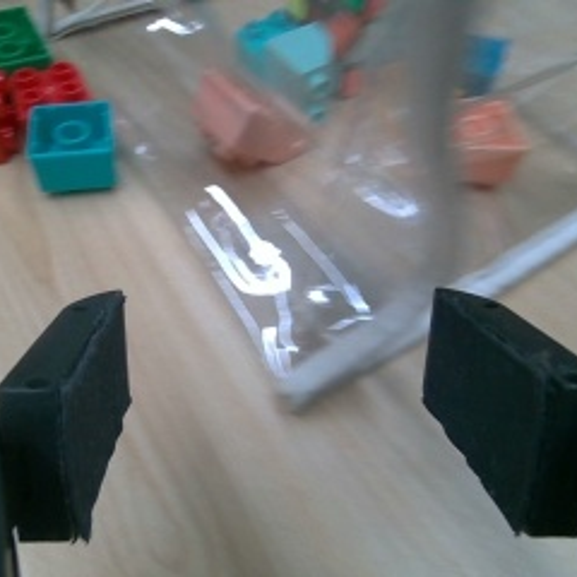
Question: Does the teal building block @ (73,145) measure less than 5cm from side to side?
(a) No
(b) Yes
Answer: (b) Yes

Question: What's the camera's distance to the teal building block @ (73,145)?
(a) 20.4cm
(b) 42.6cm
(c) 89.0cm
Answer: (a) 20.4cm

